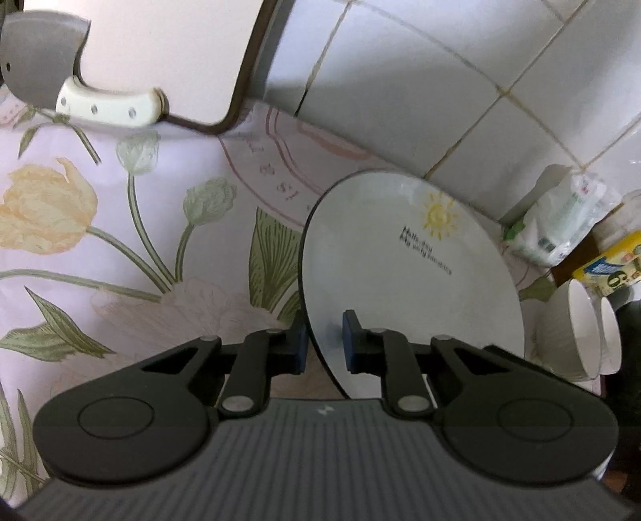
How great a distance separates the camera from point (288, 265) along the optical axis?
19.7cm

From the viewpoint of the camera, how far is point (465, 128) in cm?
25.0

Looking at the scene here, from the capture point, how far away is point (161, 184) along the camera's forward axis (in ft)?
0.60

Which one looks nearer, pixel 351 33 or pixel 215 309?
pixel 215 309

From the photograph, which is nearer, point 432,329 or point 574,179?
point 432,329

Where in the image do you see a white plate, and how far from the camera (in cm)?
(400, 273), 21.2 cm

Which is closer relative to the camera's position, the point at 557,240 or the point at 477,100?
the point at 477,100

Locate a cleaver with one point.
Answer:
(75, 86)

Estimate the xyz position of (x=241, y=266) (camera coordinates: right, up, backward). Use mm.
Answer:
(-52, -11, -184)

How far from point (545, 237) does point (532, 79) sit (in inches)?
7.08

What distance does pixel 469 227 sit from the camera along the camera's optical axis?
0.812 ft

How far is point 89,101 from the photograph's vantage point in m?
0.16

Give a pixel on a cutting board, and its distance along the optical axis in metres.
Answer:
[152,48], 0.157 metres

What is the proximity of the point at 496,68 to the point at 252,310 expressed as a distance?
26.8 cm

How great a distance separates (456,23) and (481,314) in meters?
0.23

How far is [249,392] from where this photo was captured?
0.07 meters

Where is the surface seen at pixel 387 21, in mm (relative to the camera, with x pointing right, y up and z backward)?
(48, 176, -179)

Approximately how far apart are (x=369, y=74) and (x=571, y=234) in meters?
0.30

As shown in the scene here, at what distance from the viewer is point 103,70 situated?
0.16m

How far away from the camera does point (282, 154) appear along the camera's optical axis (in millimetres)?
236
